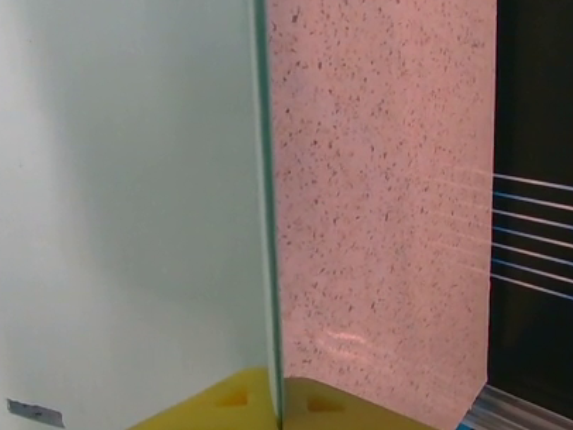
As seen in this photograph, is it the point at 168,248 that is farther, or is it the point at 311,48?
the point at 311,48

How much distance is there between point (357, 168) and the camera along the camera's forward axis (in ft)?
0.994

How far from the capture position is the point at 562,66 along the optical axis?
0.415 m

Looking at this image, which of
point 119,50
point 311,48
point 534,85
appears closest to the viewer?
point 119,50

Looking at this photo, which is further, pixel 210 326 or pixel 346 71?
pixel 346 71

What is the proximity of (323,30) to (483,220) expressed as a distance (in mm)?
280

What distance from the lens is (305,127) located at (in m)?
0.260

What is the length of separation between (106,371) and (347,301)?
185 millimetres

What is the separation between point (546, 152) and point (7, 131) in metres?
0.422

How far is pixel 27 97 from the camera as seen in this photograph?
0.148m

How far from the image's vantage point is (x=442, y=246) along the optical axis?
41.7cm

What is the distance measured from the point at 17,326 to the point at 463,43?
0.319 metres

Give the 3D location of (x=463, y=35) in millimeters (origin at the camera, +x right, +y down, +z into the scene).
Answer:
(117, -119, 364)

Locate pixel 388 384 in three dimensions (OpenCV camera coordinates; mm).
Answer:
(73, 121, 402)

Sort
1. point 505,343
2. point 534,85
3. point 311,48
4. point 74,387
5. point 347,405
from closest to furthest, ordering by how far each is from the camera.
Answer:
1. point 347,405
2. point 74,387
3. point 311,48
4. point 534,85
5. point 505,343

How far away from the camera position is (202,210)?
148 millimetres

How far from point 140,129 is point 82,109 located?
1.7cm

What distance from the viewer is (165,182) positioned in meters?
0.149

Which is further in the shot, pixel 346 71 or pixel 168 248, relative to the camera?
pixel 346 71

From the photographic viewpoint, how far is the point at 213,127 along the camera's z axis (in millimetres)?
143

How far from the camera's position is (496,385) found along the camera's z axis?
2.005 ft

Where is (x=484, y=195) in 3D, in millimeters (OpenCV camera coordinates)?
(164, -17, 461)
